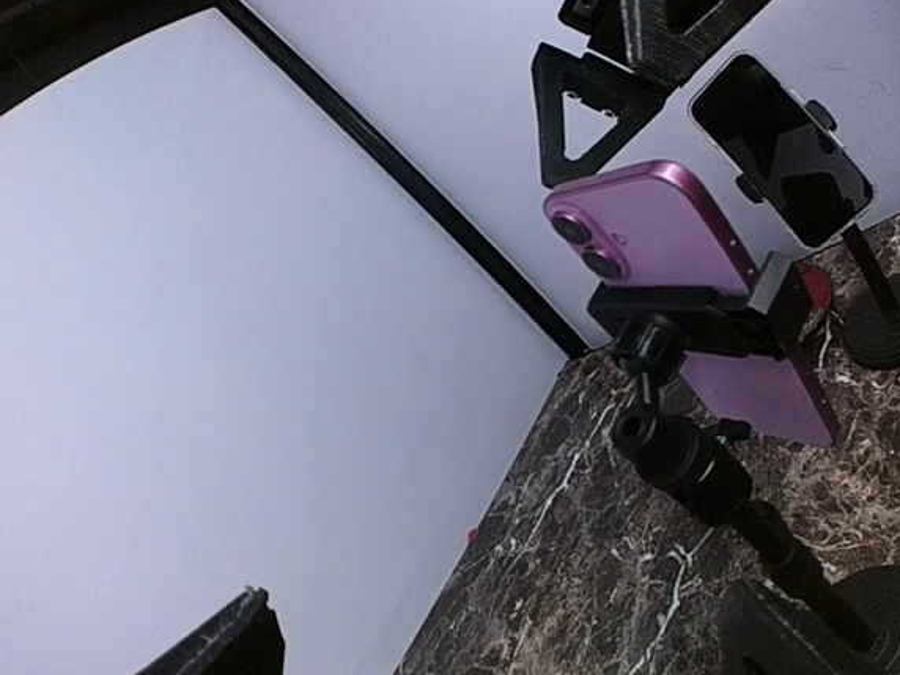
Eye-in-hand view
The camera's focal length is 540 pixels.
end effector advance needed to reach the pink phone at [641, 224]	9.8 centimetres
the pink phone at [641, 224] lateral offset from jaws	right 4.3 centimetres
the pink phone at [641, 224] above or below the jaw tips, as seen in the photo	above
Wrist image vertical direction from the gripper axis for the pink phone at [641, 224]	up
